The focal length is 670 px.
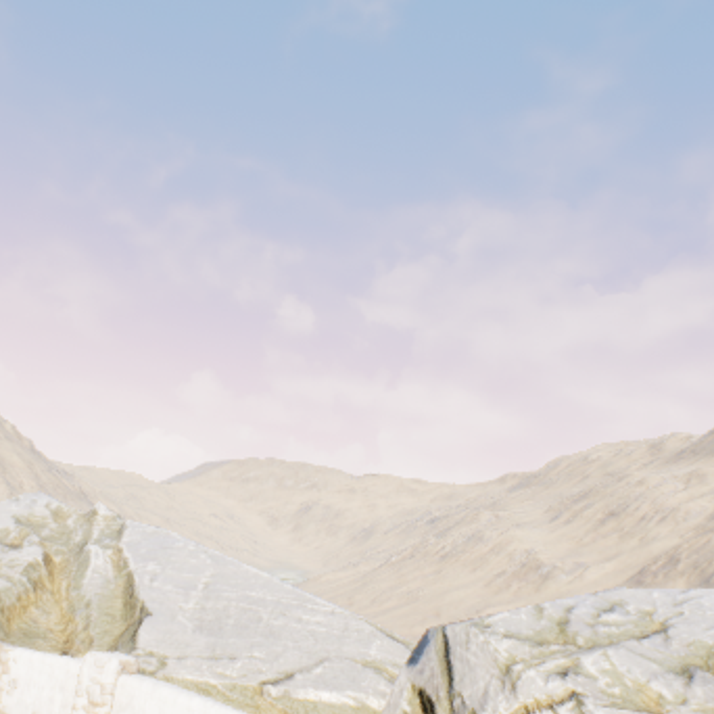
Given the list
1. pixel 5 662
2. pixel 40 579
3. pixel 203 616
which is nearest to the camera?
pixel 5 662

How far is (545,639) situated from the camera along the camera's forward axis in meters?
10.9

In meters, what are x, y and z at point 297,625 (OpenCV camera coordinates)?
(-1.38, 5.80, 14.24)

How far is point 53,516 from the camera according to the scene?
926 inches

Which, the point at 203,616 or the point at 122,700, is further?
the point at 203,616

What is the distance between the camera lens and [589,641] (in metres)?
11.1

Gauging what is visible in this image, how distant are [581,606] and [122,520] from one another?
15984 millimetres

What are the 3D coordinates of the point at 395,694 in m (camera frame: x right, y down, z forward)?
(0.52, 5.36, 10.73)

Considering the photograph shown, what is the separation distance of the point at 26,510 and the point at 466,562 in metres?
60.8

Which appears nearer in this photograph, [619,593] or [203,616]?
[619,593]

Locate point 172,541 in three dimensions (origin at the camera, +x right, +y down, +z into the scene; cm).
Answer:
(-564, 560, 1934)

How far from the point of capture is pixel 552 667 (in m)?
9.72

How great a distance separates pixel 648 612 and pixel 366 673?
200 inches

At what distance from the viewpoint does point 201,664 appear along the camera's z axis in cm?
1255

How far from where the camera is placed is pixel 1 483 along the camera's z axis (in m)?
67.0

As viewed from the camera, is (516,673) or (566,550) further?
(566,550)

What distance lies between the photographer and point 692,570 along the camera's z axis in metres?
54.3

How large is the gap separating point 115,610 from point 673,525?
6842cm

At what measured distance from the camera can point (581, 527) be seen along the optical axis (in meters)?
81.8

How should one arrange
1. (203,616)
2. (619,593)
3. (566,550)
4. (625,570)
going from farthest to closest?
1. (566,550)
2. (625,570)
3. (203,616)
4. (619,593)

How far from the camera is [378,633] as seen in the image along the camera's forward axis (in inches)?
553

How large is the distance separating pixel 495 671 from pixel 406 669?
1.70 m

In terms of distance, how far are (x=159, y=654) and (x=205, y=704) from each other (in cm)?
426
